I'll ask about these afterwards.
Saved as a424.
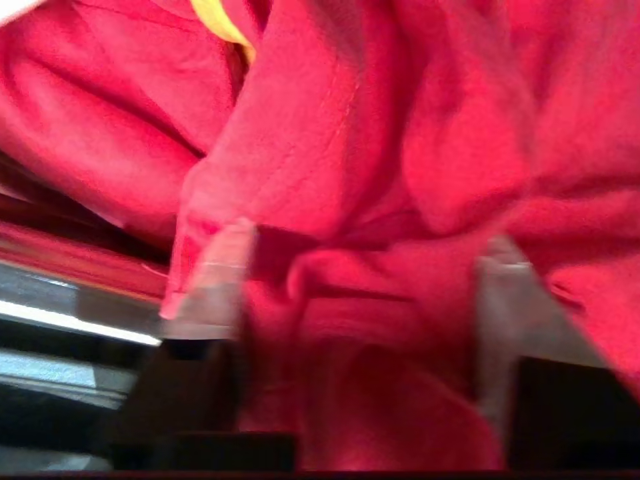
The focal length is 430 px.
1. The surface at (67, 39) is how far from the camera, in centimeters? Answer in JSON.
{"answer_cm": 13.4}
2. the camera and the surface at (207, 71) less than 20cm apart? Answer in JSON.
{"answer": true}
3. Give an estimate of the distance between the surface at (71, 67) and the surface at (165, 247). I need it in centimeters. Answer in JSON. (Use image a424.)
{"answer_cm": 6.5}
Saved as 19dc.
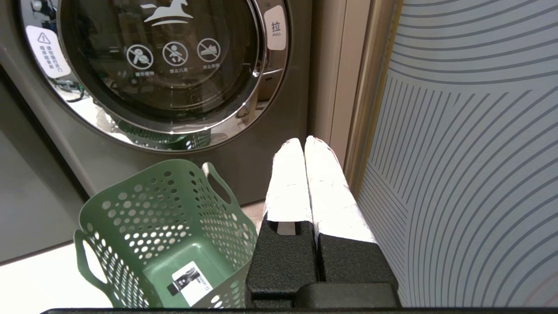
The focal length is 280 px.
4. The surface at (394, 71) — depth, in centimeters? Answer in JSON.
{"answer_cm": 38.3}
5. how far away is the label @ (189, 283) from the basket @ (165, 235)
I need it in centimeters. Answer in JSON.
{"answer_cm": 15.0}
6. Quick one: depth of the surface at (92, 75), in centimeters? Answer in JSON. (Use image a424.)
{"answer_cm": 13.9}
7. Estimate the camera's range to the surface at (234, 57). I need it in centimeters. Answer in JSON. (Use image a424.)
{"answer_cm": 13.6}
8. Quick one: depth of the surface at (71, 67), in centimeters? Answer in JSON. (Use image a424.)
{"answer_cm": 13.7}
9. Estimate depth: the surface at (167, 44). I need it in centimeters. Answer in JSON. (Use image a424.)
{"answer_cm": 13.4}
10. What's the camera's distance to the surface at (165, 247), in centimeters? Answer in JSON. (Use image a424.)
{"answer_cm": 15.2}
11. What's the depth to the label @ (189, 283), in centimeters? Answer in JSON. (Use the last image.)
{"answer_cm": 77.9}
